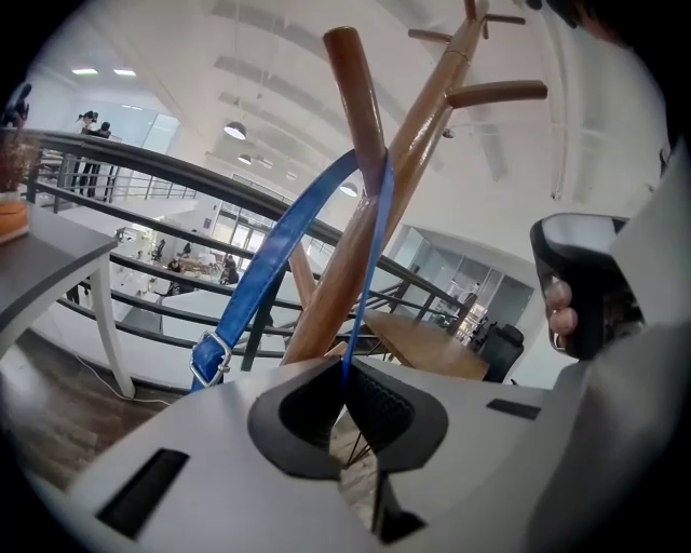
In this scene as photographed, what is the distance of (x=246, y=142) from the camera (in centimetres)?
409.3

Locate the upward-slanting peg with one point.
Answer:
(356,97)

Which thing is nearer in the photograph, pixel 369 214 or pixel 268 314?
pixel 369 214

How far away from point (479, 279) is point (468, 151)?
323.7 cm

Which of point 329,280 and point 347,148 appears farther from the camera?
point 347,148

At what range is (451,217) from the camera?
118.27 inches

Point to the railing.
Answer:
(163,174)

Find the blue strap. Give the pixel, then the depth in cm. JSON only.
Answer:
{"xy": [275, 254], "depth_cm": 10.8}

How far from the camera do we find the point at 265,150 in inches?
177.09

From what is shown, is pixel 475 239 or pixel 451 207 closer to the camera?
pixel 475 239

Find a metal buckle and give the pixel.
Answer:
[208, 358]

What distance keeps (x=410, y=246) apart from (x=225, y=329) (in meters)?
5.373

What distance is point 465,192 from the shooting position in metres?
2.781

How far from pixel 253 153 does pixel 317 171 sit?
7.959 feet

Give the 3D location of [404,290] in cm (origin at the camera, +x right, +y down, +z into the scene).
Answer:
(136.4, 31.6, 338.3)

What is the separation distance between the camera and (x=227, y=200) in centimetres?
46.2

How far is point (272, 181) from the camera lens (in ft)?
17.710

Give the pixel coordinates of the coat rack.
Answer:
(433, 118)

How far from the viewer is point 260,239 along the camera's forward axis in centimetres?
658.6

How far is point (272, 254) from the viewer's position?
10.8 cm

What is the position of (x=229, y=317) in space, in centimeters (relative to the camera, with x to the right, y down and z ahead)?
(-8.4, 3.1, 10.6)

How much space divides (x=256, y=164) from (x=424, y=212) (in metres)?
5.751
